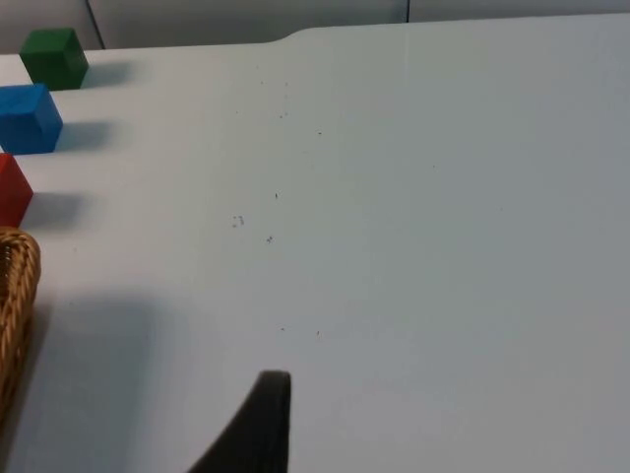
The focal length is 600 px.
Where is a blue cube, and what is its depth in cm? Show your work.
Location: (28, 118)
Opposite edges: (31, 85), (31, 154)
Apparent size = 154 - 85 = 69 px
Physical size ≈ 6.9 cm
Depth = focal length × physical size / apparent size = 600 × 6.9 / 69 = 60.0 cm
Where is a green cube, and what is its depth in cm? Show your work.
Location: (52, 57)
Opposite edges: (22, 61), (86, 57)
Apparent size = √((86 - 22)² + (61 - 57)²) = 64 px
Physical size ≈ 7.1 cm
Depth = focal length × physical size / apparent size = 600 × 7.1 / 64 = 66.6 cm
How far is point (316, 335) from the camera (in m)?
0.454
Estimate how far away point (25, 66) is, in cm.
66.7
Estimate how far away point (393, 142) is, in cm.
59.8
